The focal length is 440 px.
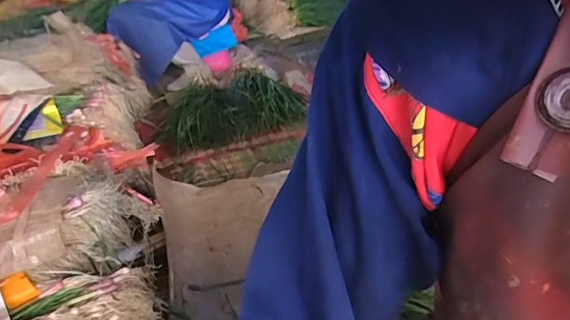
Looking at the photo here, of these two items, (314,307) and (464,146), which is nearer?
(464,146)

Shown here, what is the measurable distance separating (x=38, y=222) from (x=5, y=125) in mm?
515

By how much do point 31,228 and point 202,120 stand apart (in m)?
1.054

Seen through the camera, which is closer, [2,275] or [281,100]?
[2,275]

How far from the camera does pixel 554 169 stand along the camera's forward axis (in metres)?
0.176

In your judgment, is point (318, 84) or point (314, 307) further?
point (314, 307)

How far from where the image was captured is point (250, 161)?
1519 mm

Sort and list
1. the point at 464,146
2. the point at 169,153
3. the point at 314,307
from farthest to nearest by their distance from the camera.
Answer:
1. the point at 169,153
2. the point at 314,307
3. the point at 464,146

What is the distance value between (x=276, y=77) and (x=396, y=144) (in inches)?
78.97

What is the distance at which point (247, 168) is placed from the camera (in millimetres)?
1480

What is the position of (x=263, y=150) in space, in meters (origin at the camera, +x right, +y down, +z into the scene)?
(-0.078, -0.036, 1.589)

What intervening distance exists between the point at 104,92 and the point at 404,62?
1.147 metres

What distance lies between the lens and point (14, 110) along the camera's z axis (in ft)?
3.345

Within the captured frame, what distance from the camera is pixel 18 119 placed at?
1044 mm

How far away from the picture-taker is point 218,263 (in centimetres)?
107.5

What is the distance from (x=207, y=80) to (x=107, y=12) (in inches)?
31.48

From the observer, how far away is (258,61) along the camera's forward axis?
2221mm

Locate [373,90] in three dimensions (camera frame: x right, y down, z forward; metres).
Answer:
(0.045, -0.036, 0.227)

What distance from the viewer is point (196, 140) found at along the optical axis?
1.577m

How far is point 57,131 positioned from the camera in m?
1.040

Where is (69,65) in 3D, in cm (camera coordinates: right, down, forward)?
(-58.3, -25.5, 118.9)

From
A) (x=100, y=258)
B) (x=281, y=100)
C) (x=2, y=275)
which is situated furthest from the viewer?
(x=281, y=100)

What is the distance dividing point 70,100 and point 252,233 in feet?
1.921
